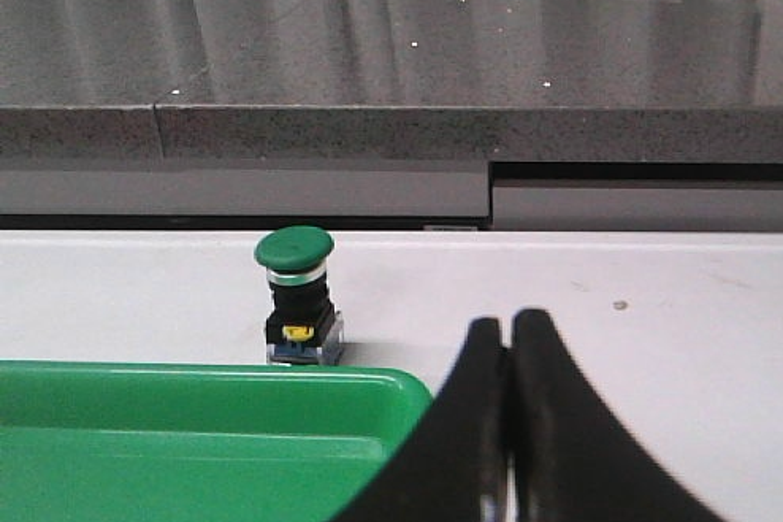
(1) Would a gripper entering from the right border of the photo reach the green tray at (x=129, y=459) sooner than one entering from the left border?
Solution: no
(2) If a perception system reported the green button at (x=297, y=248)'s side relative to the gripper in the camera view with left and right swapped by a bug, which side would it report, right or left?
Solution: right
